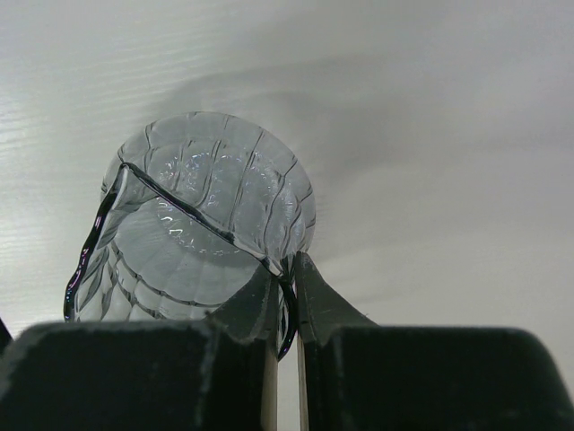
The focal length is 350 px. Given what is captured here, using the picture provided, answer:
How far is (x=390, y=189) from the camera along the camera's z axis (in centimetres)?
20.5

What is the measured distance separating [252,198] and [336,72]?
80 mm

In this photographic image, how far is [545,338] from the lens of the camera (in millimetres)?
248

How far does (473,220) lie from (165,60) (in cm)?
19.7

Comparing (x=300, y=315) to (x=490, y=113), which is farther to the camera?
(x=490, y=113)

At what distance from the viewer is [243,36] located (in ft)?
0.572

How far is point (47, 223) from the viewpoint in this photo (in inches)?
8.50

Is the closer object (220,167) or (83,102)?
(220,167)

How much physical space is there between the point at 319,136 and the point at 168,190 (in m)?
0.085

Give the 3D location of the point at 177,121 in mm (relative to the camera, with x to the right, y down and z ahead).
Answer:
(-58, -48, 188)

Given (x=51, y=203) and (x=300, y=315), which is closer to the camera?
(x=300, y=315)

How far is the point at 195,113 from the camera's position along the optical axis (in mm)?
189

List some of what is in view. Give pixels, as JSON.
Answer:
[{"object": "clear ribbed glass dripper", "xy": [205, 197]}]

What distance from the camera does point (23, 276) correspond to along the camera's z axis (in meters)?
0.231

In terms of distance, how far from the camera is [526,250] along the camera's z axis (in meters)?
0.220

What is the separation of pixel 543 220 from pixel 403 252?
3.44 inches

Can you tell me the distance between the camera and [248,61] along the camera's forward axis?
0.179m

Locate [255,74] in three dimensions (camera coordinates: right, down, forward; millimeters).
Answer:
(-16, -70, 181)
